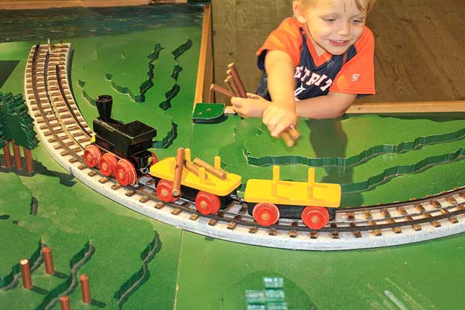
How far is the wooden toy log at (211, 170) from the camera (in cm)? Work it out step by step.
Edge pixels: (193, 160), (226, 176)
Actual span ≈ 11.4 cm
Apparent span = sqrt((226 - 193)^2 + (176 - 160)^2) = 37 px
Focal length ≈ 670 px
Distance from the camera = focal length * actual span / apparent span = 670 * 11.4 / 37 = 206.4 cm
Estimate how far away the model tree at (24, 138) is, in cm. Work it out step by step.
Edge pixels: (14, 93), (32, 173)
Actual span ≈ 28.4 cm
Apparent span = sqrt((32 - 14)^2 + (173 - 93)^2) = 82 px
Distance from the camera = focal length * actual span / apparent span = 670 * 28.4 / 82 = 232.0 cm
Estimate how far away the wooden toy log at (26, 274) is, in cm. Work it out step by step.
Edge pixels: (24, 259), (28, 289)
Actual span ≈ 8.3 cm
Apparent span = sqrt((28 - 24)^2 + (289 - 259)^2) = 30 px
Distance from the camera = focal length * actual span / apparent span = 670 * 8.3 / 30 = 185.4 cm
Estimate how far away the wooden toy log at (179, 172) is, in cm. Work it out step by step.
Edge pixels: (181, 147), (176, 197)
Actual span ≈ 15.2 cm
Apparent span = sqrt((181 - 176)^2 + (197 - 147)^2) = 50 px
Distance from the camera = focal length * actual span / apparent span = 670 * 15.2 / 50 = 203.7 cm
